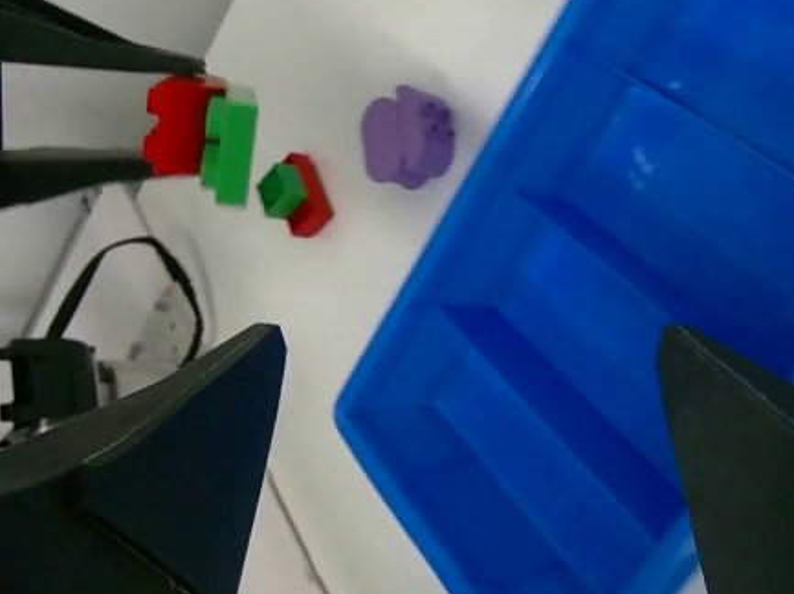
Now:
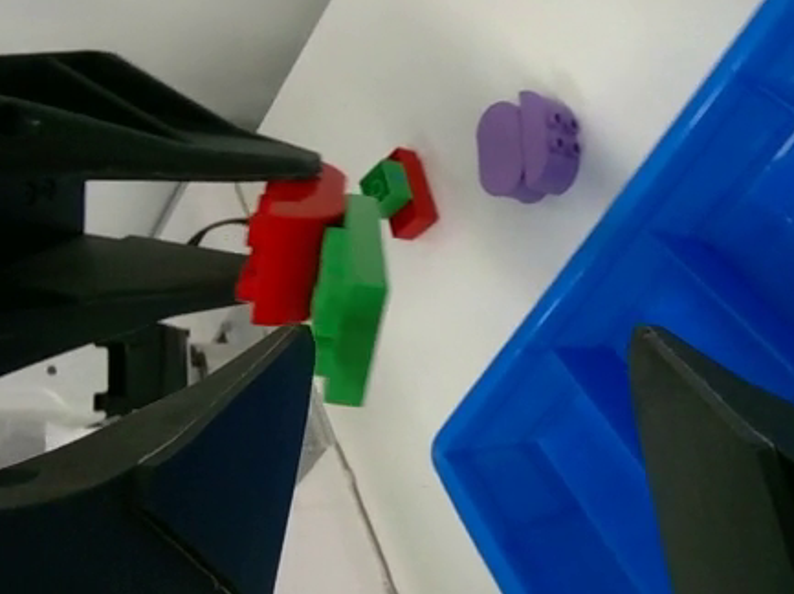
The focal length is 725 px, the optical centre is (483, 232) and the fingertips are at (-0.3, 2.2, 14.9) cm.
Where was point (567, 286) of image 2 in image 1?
[441, 244]
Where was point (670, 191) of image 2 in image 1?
[520, 149]
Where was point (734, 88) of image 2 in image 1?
[565, 55]
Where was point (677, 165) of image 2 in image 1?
[522, 124]
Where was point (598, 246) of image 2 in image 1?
[465, 204]
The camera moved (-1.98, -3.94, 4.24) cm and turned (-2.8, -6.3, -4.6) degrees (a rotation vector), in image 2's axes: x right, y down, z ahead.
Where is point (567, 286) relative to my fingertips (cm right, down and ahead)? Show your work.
Match in image 1: (441, 244)
Lens distortion: small
Without the rotation = (441, 244) rotated by (2.8, 6.3, 4.6) degrees = (521, 208)
Shift in y = 208 - 286 = -78 px
Pixels from centre = 208 - 232 = -24 px
Depth = (focal length * move down - pixels from centre * move ahead) / shift = (725 * (-3.94) - (-24) * 4.24) / (-78) = (-2856.5 - (-101.76)) / (-78) = -2754.74 / (-78) = 35.3 cm
Right of the camera = (x - centre x) * depth / focal length = (567 - 483) * 35.3 / 725 = 4.1 cm
Down from the camera = (y - centre y) * depth / focal length = (286 - 232) * 35.3 / 725 = 2.6 cm
Offset = (right, down, depth) - fingertips = (4.1, 2.6, 35.3) - (-0.3, 2.2, 14.9) = (4.4, 0.4, 20.4) cm
Between the fingers? no
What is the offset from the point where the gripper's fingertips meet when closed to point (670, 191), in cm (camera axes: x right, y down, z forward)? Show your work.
Match in image 1: (520, 149)
Lens distortion: small
Without the rotation = (520, 149) rotated by (2.8, 6.3, 4.6) degrees = (609, 118)
Shift in y = 118 - 191 = -73 px
Pixels from centre = 118 - 232 = -114 px
Depth = (focal length * move down - pixels from centre * move ahead) / shift = (725 * (-3.94) - (-114) * 4.24) / (-73) = (-2856.5 - (-483.36)) / (-73) = -2373.14 / (-73) = 32.5 cm
Right of the camera = (x - centre x) * depth / focal length = (670 - 483) * 32.5 / 725 = 8.4 cm
Down from the camera = (y - centre y) * depth / focal length = (191 - 232) * 32.5 / 725 = -1.8 cm
Offset = (right, down, depth) - fingertips = (8.4, -1.8, 32.5) - (-0.3, 2.2, 14.9) = (8.7, -4.0, 17.6) cm
Between the fingers? no
